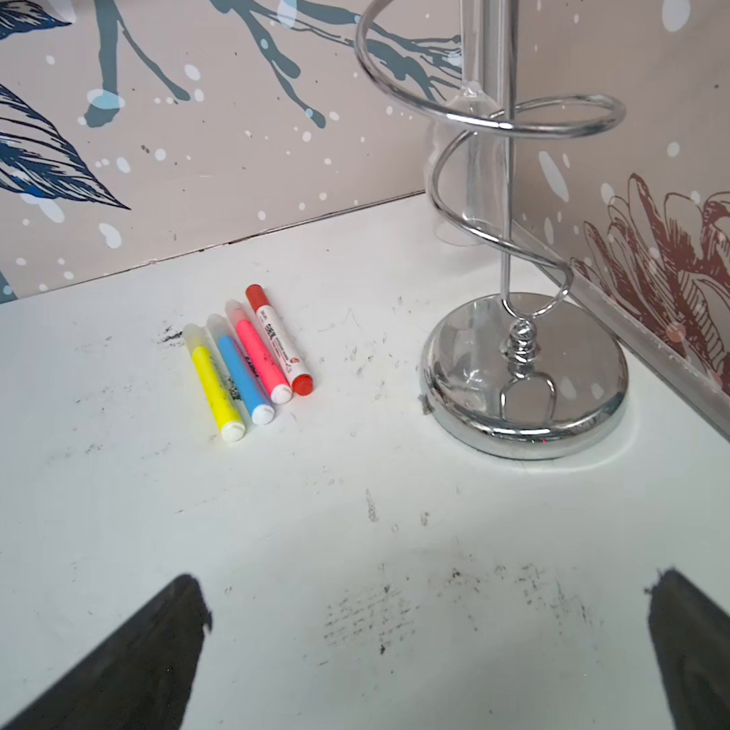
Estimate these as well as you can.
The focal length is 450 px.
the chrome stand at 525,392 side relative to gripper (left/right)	right
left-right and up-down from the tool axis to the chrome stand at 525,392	right by 0.068 metres, then down by 0.080 metres
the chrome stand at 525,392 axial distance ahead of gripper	0.190 metres
